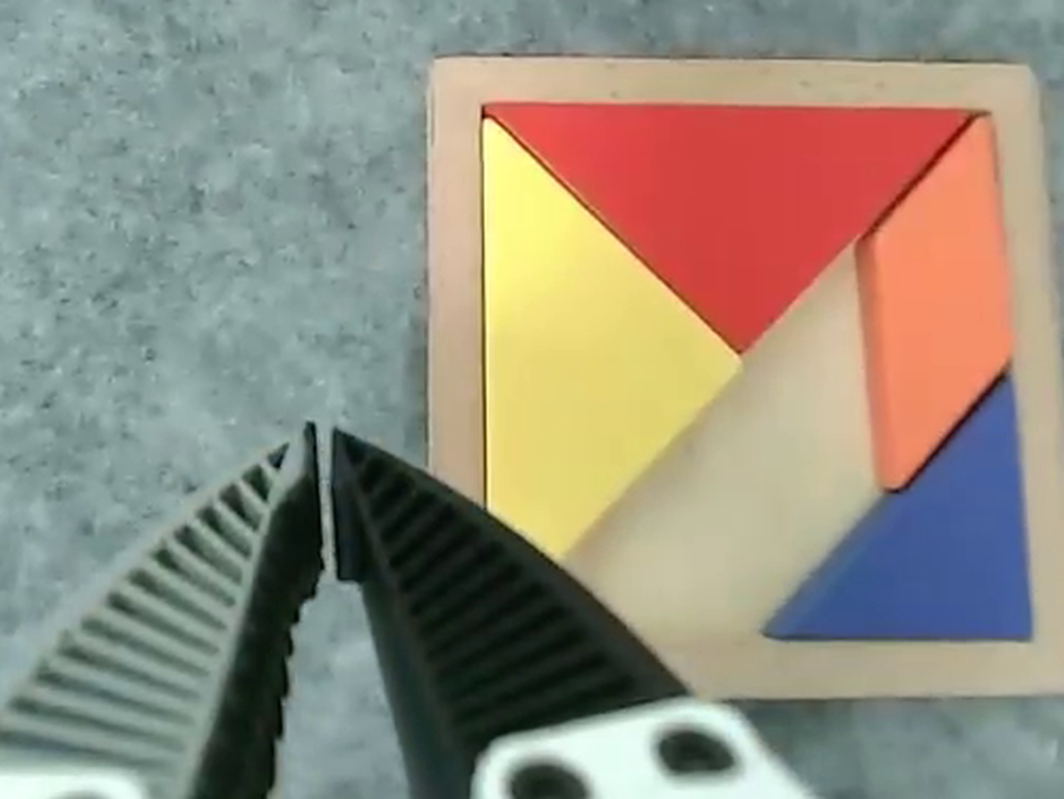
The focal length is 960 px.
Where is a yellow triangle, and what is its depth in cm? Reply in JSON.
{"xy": [599, 362], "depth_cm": 17.9}
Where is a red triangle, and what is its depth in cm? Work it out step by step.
Pixel: (735, 198)
Endpoints: (723, 336), (727, 107)
Size in the image = √((727 − 723)² + (336 − 107)²) = 229 px
Actual size ≈ 4.5 cm
Distance from the camera = focal length × actual size / size in the image = 960 × 4.5 / 229 = 18.9 cm
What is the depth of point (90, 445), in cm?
18.6
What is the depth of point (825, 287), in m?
0.188
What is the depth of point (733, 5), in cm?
20.1
